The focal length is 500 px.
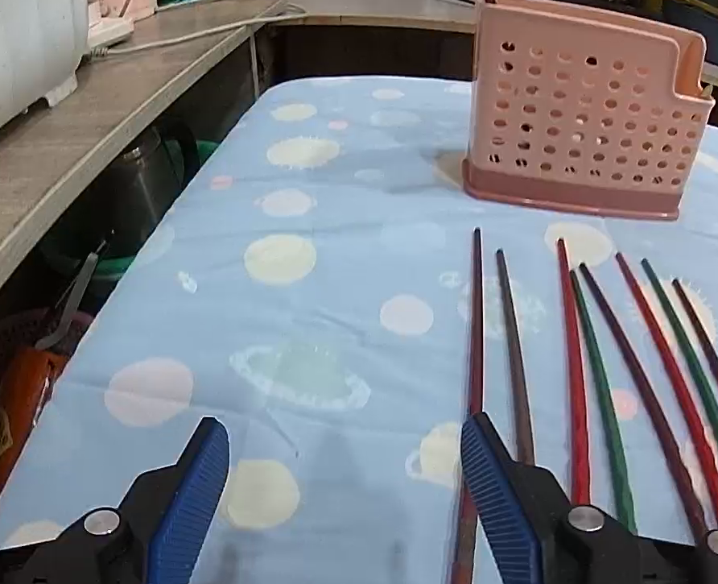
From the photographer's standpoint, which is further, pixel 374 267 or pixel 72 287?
pixel 72 287

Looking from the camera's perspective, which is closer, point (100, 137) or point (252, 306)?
point (252, 306)

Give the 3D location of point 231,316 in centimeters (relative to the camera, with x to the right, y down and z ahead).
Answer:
(-7.2, 1.4, 27.2)

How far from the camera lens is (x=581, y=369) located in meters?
0.24

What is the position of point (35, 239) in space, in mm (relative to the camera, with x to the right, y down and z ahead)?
(-189, -31, 245)

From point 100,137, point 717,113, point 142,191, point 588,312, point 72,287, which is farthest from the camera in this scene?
point 717,113

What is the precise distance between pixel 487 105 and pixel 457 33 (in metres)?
0.47

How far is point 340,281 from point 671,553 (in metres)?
0.24

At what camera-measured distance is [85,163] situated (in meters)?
0.28

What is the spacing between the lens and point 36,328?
0.51m

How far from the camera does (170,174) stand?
64.3 centimetres

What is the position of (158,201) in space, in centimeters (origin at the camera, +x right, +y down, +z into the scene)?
(-26.8, -12.2, 62.1)

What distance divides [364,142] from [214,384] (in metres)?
0.27

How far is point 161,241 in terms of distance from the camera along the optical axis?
0.32m

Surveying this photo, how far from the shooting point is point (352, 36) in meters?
0.79

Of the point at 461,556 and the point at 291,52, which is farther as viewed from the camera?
the point at 291,52

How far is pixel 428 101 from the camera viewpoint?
498mm

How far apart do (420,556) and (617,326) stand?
0.17 meters

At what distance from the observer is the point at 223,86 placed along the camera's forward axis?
722 millimetres

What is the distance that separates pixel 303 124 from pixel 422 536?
1.265ft

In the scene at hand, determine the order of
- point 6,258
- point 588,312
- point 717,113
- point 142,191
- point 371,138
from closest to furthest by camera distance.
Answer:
point 6,258 → point 588,312 → point 371,138 → point 142,191 → point 717,113

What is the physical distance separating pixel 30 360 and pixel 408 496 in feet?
1.16

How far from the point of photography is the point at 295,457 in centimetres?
21.1
